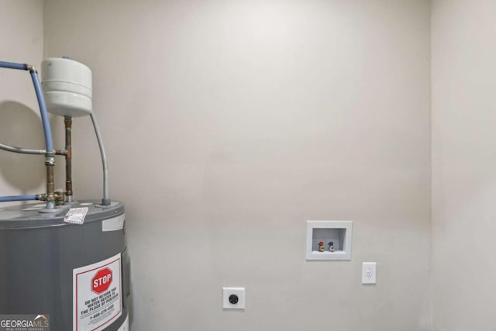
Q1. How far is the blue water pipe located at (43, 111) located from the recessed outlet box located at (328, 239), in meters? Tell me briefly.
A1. Straight line: 1.42 meters.

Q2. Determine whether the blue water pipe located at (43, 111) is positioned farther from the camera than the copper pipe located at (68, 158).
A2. No.

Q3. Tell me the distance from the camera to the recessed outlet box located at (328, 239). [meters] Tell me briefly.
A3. Maybe 1.35 meters.

